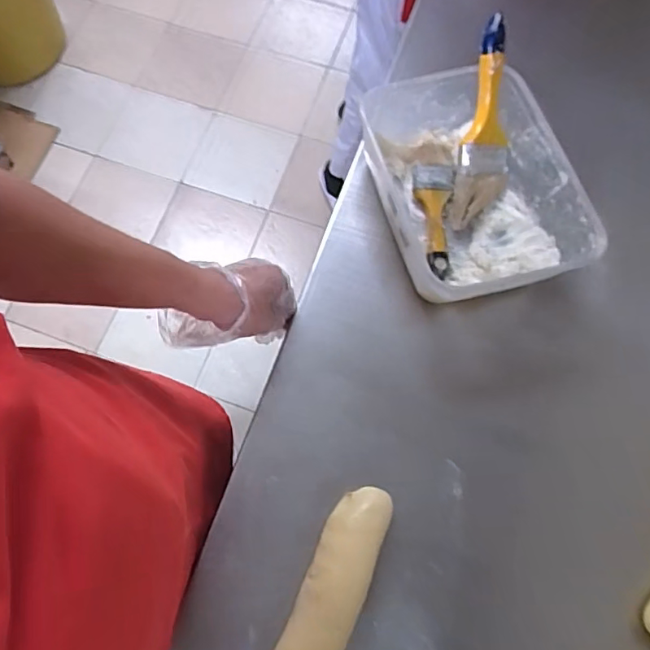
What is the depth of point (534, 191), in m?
0.547
